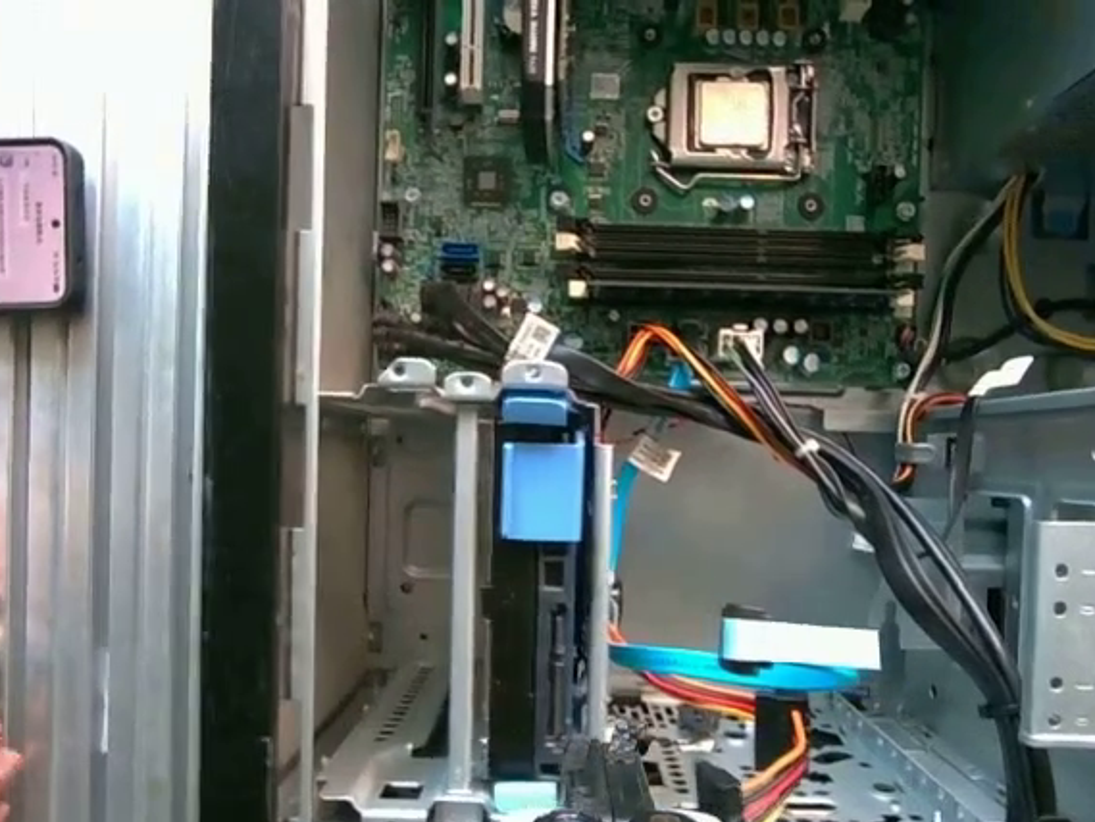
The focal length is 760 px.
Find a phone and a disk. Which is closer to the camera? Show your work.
Phone: pixel (8, 222), depth ≈ 34.7 cm
Disk: pixel (528, 653), depth ≈ 21.0 cm
Comparison: 21.0 < 34.7
Closer to the camera: disk
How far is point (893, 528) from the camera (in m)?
0.261
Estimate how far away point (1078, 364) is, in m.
0.344
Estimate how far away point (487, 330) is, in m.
0.281
